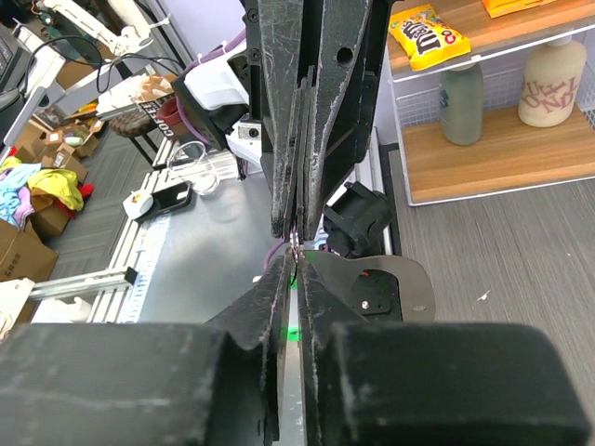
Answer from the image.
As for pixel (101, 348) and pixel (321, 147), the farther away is pixel (321, 147).
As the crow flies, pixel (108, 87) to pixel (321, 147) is 58.8 cm.
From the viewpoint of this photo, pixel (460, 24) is 44.1 cm away.
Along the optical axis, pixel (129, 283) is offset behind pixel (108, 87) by 11.0 cm.
